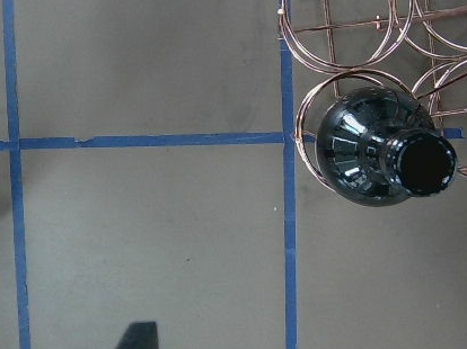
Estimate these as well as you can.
Compute the depth of the bottle at column 381, row 153 in camera coordinates.
1) 57 centimeters 2) 89 centimeters 3) 36 centimeters 4) 23 centimeters
4
so is the bottle at column 381, row 153 left of the tool tip or what
1) Yes 2) No
2
